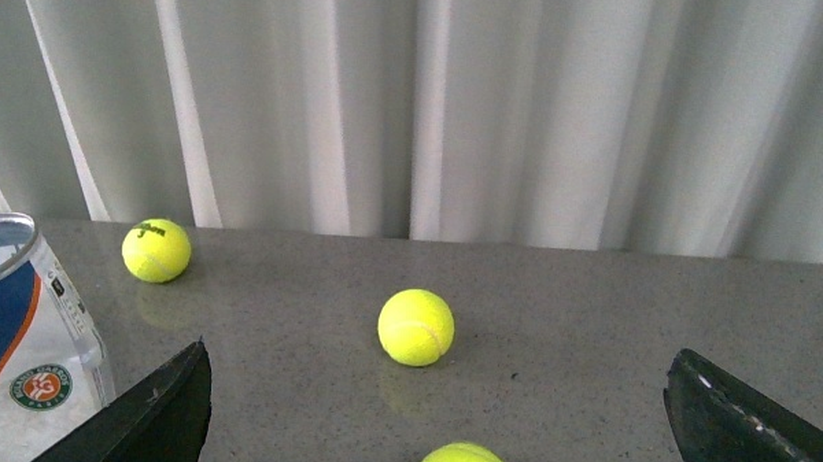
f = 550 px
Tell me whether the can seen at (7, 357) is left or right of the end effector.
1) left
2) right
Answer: 1
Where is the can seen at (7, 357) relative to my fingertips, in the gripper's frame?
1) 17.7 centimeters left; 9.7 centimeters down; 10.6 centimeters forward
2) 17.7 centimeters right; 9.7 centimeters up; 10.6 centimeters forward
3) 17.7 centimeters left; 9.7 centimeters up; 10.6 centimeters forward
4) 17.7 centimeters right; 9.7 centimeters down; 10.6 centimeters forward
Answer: 1
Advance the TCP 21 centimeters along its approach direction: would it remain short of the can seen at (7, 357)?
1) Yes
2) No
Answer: 2
